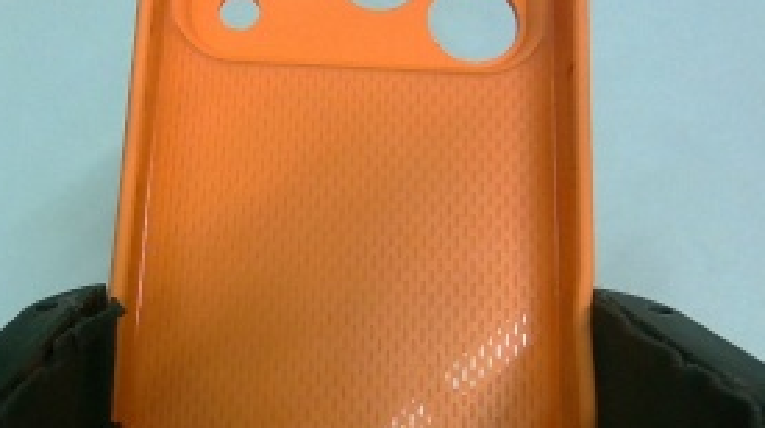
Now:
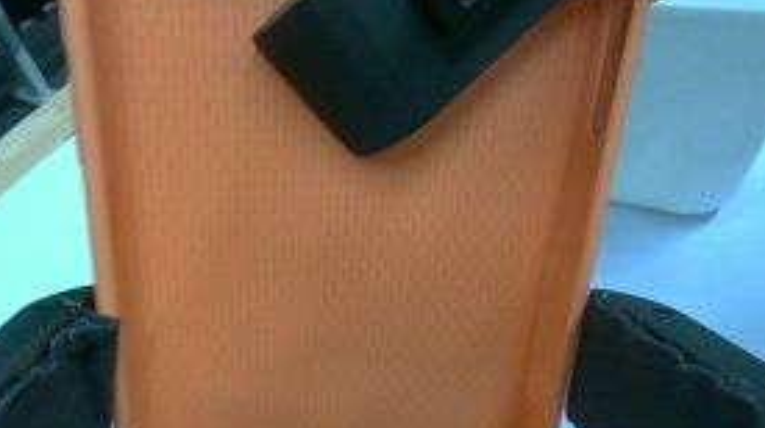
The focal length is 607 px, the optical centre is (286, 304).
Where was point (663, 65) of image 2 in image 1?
out of view
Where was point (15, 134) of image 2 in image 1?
out of view
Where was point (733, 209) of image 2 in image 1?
out of view
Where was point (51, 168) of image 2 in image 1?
out of view
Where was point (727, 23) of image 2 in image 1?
out of view
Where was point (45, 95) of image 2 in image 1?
out of view
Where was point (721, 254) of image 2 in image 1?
out of view
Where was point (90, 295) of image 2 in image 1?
on the gripper
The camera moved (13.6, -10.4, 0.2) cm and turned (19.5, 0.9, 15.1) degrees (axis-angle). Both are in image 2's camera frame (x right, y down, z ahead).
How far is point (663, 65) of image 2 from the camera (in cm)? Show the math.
Match in image 1: out of view, so can't triangulate
Depth: about 20.5 cm
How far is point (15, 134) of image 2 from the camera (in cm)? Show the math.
Match in image 1: out of view, so can't triangulate
Depth: about 46.9 cm
